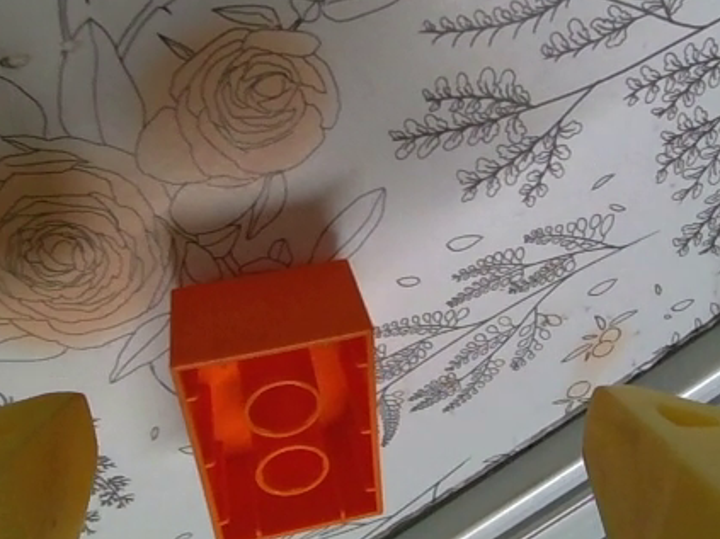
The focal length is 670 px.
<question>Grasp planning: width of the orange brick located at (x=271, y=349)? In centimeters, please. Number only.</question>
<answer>3.0</answer>
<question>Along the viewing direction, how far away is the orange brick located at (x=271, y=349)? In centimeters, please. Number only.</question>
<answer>10.1</answer>
